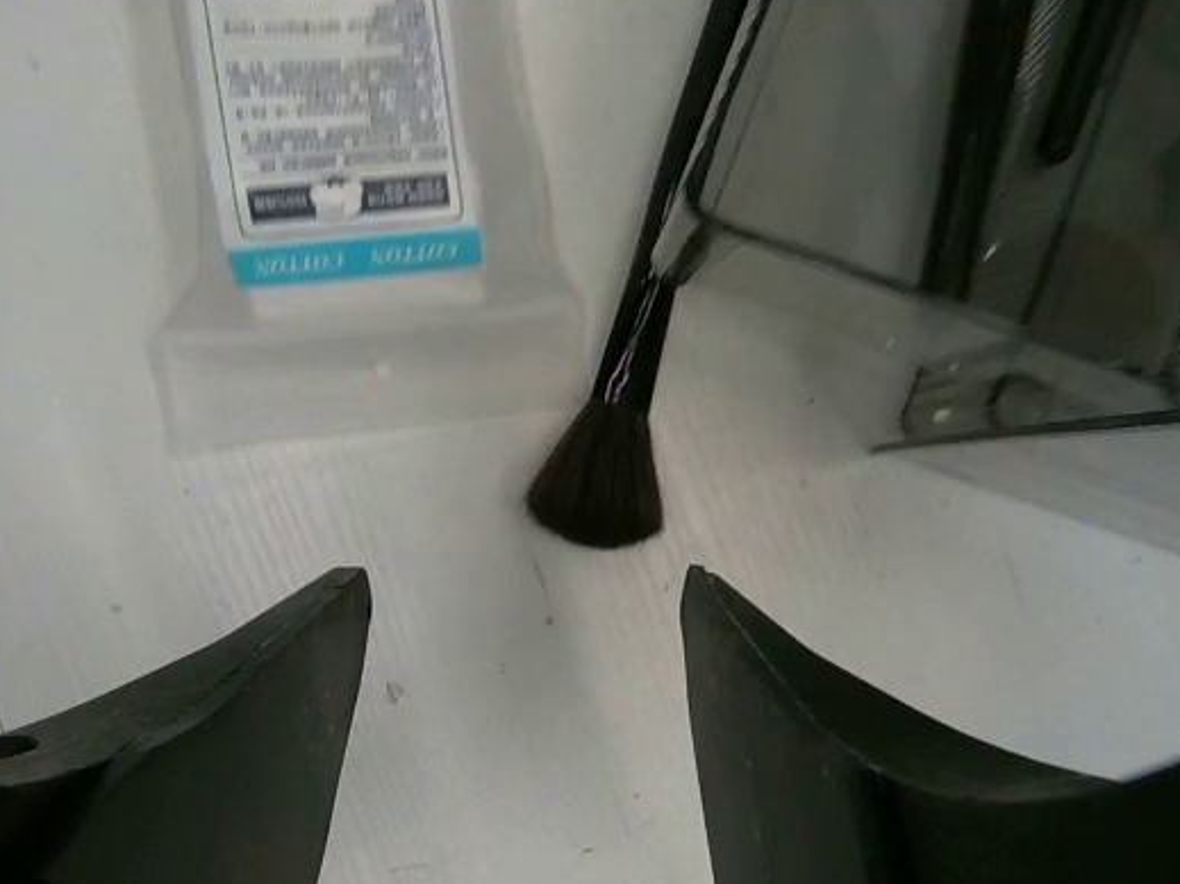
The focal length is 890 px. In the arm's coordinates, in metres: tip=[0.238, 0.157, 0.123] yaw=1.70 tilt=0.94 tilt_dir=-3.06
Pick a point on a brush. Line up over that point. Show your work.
Brush: pixel (596, 489)
Going straight down, the gripper lands at: (512, 570)
Offset right in the image ~ 0.023 m
Offset up in the image ~ 0.022 m
Image right, in the arm's axes = (cos(yaw), sin(yaw)) = (cos(1.70), sin(1.70)) = (-0.129, 0.992)
Image up, in the arm's axes = (-sin(yaw), cos(yaw)) = (-0.992, -0.129)
Move = offset right * image right + offset up * image up = 0.023 * (-0.129, 0.992) + 0.022 * (-0.992, -0.129) = (-0.025, 0.020) m
Target = tip + move = (0.238, 0.157) + (-0.025, 0.020) = (0.213, 0.177) m
Distance to move = sqrt((-0.025)**2 + 0.020**2) = 0.032 m
Lined up before moving (within 0.02 m)? 0.032 >= 0.02, so no
